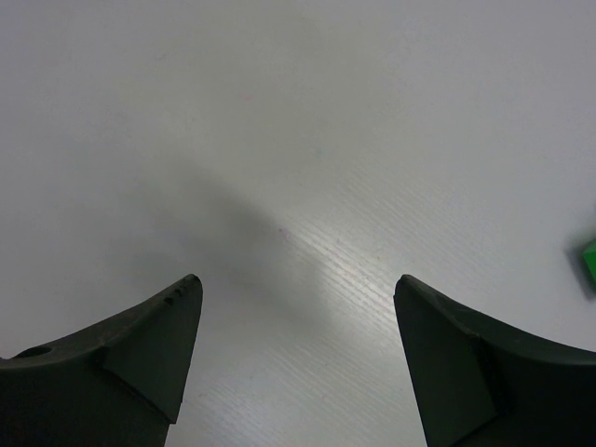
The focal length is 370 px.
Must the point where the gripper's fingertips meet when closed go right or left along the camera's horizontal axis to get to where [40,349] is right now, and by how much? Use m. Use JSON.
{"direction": "left", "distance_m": 0.054}

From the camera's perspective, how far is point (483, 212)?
0.967ft

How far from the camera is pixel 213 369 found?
27.3cm

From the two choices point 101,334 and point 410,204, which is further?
point 410,204

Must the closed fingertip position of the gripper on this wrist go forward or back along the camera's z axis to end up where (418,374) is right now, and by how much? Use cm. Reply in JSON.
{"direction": "back", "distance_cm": 3.0}

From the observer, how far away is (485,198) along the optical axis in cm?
29.5

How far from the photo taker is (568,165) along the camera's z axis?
0.302m

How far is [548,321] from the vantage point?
0.294 meters

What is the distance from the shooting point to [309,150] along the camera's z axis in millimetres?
287

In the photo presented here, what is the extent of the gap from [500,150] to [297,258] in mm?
188

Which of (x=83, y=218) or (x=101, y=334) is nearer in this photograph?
(x=101, y=334)

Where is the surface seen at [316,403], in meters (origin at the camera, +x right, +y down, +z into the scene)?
(0.010, 0.135, 0.277)

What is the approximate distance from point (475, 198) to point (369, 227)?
0.298 ft

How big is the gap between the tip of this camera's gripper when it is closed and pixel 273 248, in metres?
0.134

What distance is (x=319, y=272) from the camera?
11.12 inches

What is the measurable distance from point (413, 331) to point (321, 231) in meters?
0.166

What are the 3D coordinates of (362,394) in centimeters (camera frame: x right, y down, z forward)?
(4.6, 12.9, 28.0)

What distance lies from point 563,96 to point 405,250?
19.0 cm

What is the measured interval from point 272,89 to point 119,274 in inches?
7.20

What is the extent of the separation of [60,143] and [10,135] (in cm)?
3.6

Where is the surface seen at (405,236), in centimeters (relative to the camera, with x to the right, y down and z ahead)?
(8.1, 0.8, 28.9)

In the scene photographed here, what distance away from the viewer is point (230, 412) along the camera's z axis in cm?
27.2

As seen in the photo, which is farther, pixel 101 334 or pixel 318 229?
pixel 318 229

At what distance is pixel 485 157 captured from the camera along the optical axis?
297 millimetres

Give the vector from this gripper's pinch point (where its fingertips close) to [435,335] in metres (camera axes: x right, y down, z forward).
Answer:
(0.040, 0.008, -0.045)
